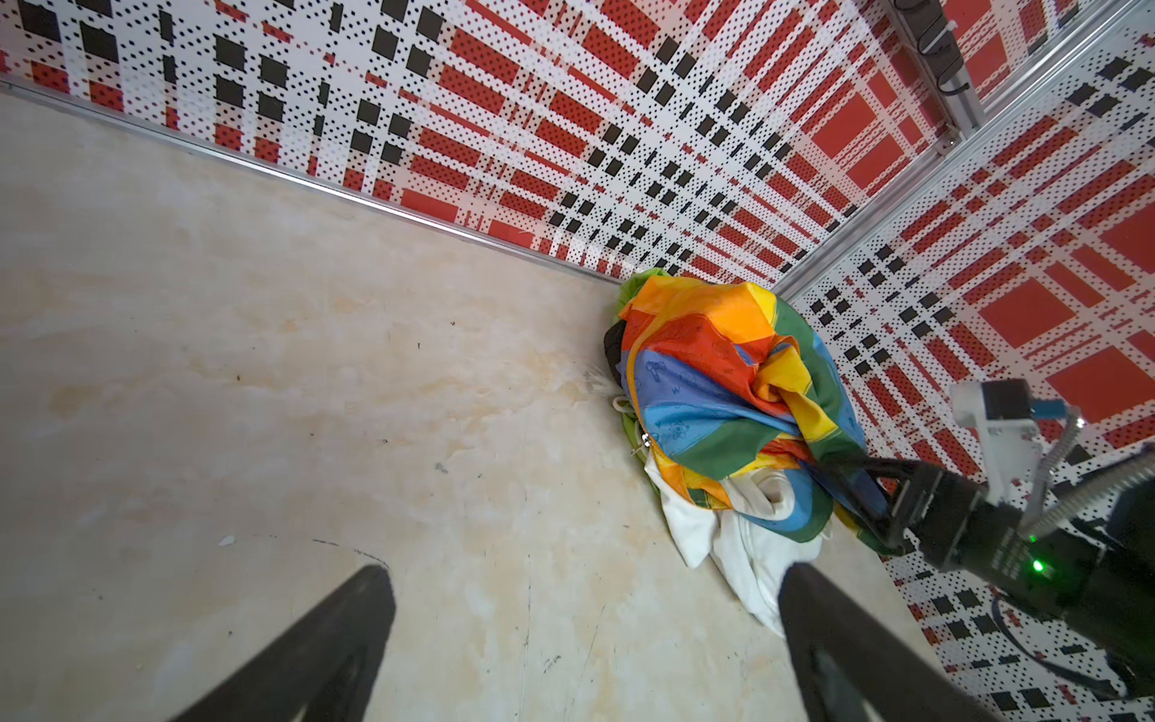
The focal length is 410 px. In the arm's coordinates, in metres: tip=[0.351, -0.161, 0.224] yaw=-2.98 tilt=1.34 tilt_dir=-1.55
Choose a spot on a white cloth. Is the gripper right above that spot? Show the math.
White cloth: at (752, 552)
Going straight down, the gripper lands: below the picture
Error right in the picture ≈ 0.297 m
Error up in the picture ≈ 0.135 m
Picture right, in the arm's axes = (cos(yaw), sin(yaw)) = (cos(-2.98), sin(-2.98)) = (-0.987, -0.161)
Picture up, in the arm's axes = (-sin(yaw), cos(yaw)) = (0.161, -0.987)
Move = error right * picture right + error up * picture up = 0.297 * (-0.987, -0.161) + 0.135 * (0.161, -0.987) = (-0.271, -0.181) m
Goal = tip + move = (0.351, -0.161) + (-0.271, -0.181) = (0.080, -0.342) m
Length of the move = sqrt((-0.271)^2 + (-0.181)^2) = 0.326 m
Lined up (within 0.02 m)? 0.326 >= 0.02, so no
